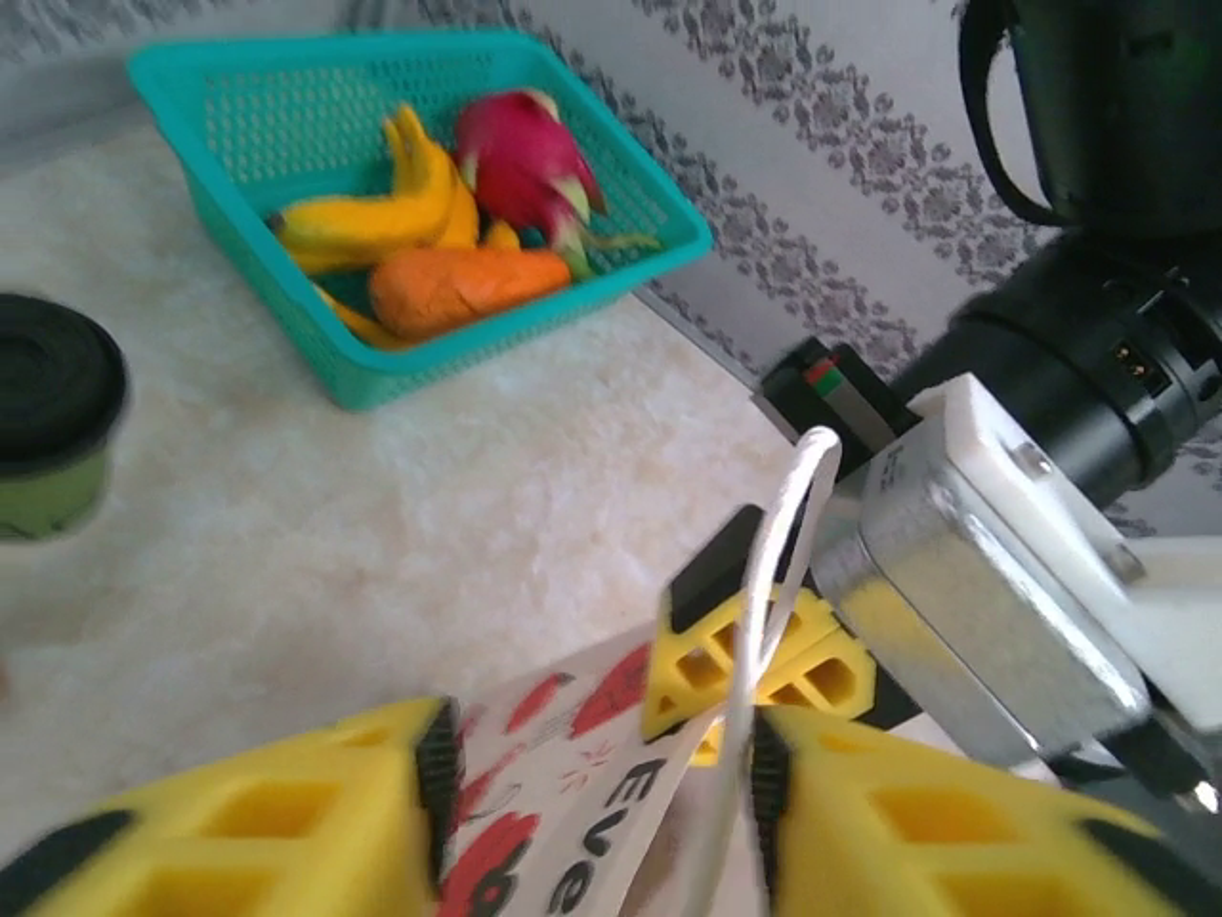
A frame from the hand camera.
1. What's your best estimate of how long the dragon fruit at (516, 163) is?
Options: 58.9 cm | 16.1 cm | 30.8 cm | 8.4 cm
16.1 cm
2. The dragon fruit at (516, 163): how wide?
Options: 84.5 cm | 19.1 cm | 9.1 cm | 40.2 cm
9.1 cm
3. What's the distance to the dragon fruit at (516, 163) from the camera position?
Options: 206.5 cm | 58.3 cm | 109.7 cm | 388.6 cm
58.3 cm
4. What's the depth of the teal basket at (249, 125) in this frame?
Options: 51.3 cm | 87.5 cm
51.3 cm
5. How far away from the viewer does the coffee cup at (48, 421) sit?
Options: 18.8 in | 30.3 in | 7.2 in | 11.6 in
11.6 in
